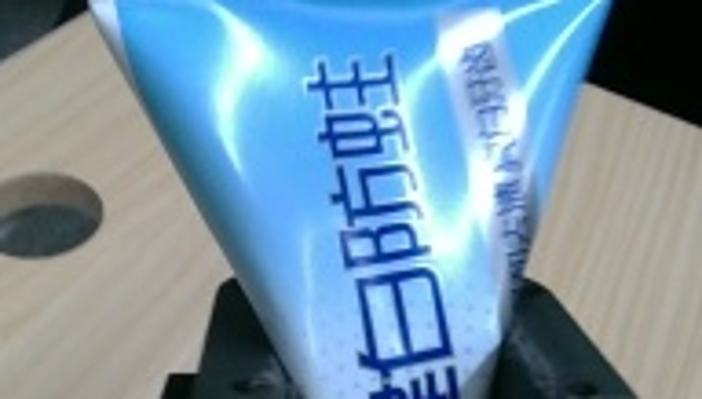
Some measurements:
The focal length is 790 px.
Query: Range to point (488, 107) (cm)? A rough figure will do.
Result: It's roughly 9 cm from the lens.
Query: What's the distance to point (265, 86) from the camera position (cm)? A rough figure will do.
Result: Depth: 9 cm.
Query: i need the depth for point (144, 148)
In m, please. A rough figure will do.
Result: Estimated at 0.35 m.
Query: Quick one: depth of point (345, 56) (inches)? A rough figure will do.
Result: Somewhere near 3 in.
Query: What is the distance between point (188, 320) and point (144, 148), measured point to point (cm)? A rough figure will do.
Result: Roughly 10 cm in a straight line.
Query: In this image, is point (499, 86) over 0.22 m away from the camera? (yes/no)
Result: no
